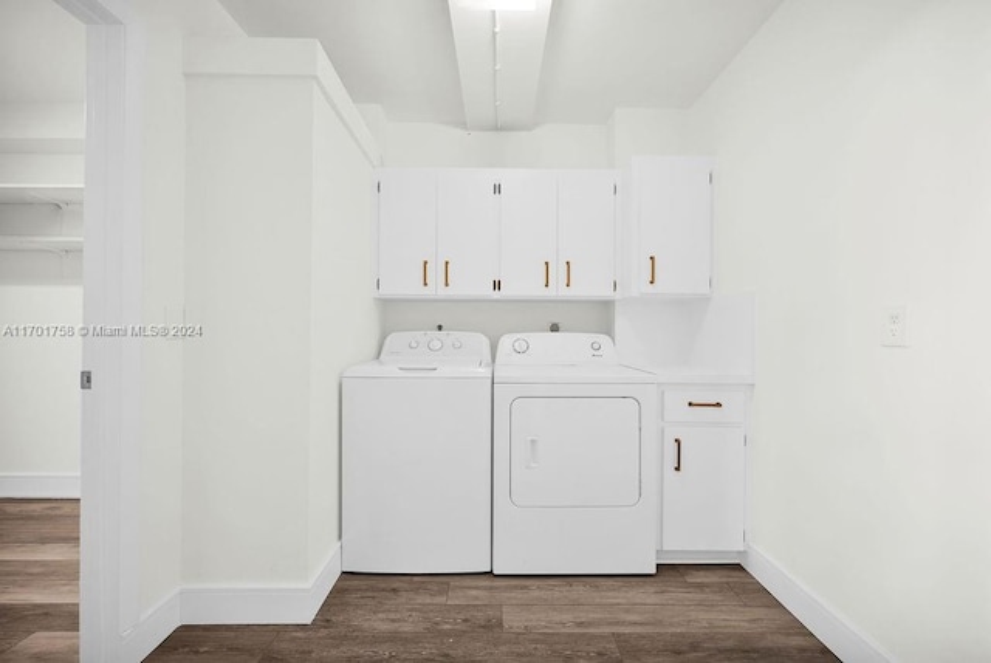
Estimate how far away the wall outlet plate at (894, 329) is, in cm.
161.3
